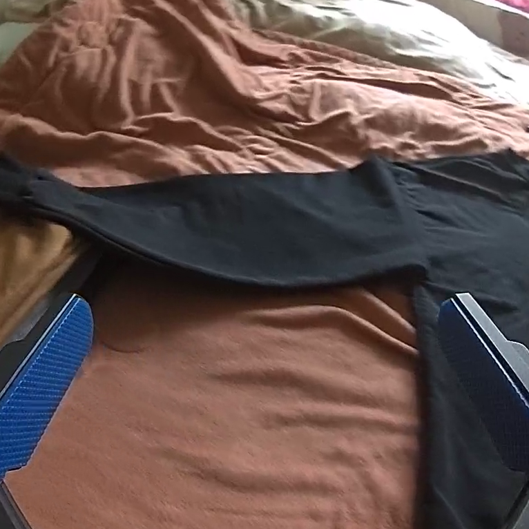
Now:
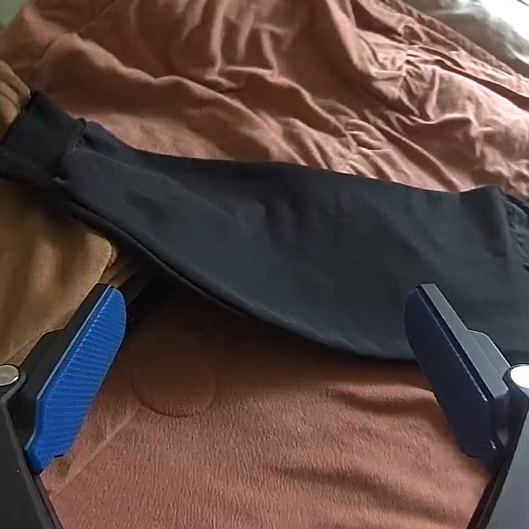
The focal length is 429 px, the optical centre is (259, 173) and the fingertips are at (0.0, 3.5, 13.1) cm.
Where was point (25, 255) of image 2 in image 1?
[10, 246]
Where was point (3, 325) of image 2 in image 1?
[2, 282]
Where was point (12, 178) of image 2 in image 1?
out of view
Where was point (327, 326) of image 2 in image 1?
[239, 274]
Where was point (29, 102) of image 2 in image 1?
out of view
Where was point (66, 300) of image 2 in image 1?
[40, 260]
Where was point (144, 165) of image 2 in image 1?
[86, 193]
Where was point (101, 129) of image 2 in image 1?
[50, 175]
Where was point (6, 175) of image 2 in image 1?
out of view
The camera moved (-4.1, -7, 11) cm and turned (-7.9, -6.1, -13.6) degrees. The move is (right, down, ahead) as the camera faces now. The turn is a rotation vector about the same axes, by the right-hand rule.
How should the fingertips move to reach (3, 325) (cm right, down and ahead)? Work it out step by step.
In image 1: (2, 282)
Lens distortion: too large to triangulate
Depth by eye ≈ 16.1 cm
Right of the camera ≈ -11.7 cm
Down from the camera ≈ 6.9 cm
From the fingertips = (right, down, depth) − fingertips = (-11.7, 6.9, 16.1) − (0.0, 3.5, 13.1) = (-11.7, 3.4, 3.0) cm
Would closing now pinch that exact spot? no
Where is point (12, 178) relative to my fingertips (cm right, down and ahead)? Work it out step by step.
In image 1: out of view, so can't triangulate
Depth by eye ≈ 21.4 cm
Right of the camera ≈ -14.1 cm
Down from the camera ≈ 0.3 cm
From the fingertips = (right, down, depth) − fingertips = (-14.1, 0.3, 21.4) − (0.0, 3.5, 13.1) = (-14.1, -3.2, 8.3) cm
Would closing now pinch that exact spot? no
